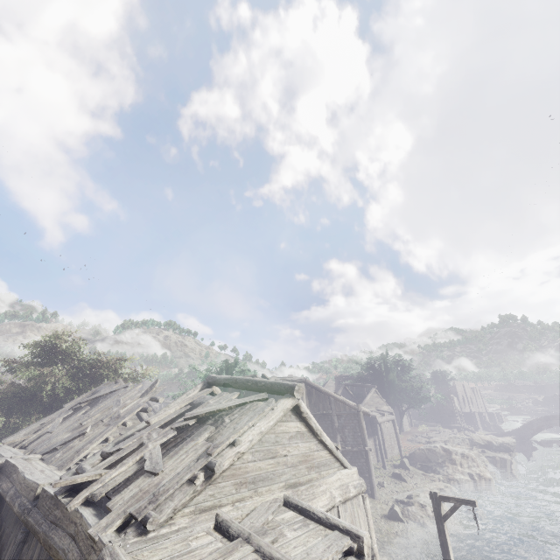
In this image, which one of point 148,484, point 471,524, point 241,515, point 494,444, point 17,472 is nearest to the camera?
point 148,484

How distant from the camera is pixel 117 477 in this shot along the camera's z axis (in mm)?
6422

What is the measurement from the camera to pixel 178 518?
5527mm

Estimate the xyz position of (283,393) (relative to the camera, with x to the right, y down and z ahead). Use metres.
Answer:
(0.12, 3.52, 8.70)

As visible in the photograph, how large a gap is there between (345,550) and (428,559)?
16123 mm

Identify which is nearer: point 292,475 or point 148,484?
point 148,484

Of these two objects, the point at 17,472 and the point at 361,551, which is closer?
the point at 361,551

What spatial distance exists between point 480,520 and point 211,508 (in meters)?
26.5

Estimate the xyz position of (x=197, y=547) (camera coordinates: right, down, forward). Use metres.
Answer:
(-1.53, 4.94, 5.18)

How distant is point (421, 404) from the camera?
43219mm

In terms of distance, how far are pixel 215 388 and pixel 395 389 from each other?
3695 cm

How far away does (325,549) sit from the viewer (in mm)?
5652

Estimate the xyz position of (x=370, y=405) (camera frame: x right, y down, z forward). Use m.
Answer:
(11.56, 16.03, 35.75)

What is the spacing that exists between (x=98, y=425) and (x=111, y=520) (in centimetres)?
795

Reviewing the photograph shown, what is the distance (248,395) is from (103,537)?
21236mm

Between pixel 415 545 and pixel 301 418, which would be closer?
pixel 301 418

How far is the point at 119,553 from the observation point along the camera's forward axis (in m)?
4.46

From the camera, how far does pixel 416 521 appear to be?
20078 millimetres

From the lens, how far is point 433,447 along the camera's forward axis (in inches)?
1220

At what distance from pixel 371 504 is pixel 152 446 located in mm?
22173

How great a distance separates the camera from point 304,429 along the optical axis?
29.3 feet

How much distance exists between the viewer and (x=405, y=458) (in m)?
32.2

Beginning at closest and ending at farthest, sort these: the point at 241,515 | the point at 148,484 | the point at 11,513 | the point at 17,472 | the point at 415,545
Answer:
the point at 148,484, the point at 241,515, the point at 11,513, the point at 17,472, the point at 415,545
